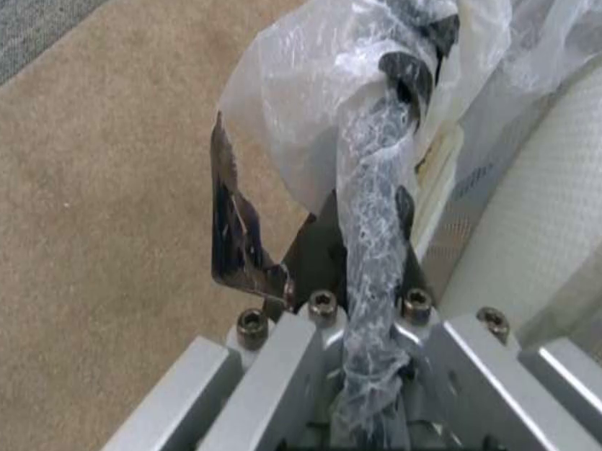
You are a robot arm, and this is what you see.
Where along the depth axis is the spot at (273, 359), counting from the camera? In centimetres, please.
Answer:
~8.0 centimetres
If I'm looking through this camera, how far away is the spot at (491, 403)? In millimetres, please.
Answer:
~73 millimetres
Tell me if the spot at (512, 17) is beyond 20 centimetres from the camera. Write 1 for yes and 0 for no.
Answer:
0
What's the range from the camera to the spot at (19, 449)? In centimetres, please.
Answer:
~31.9 centimetres
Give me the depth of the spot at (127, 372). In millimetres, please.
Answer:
~358 millimetres
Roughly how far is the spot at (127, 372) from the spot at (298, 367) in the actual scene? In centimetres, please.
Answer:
~34.0 centimetres
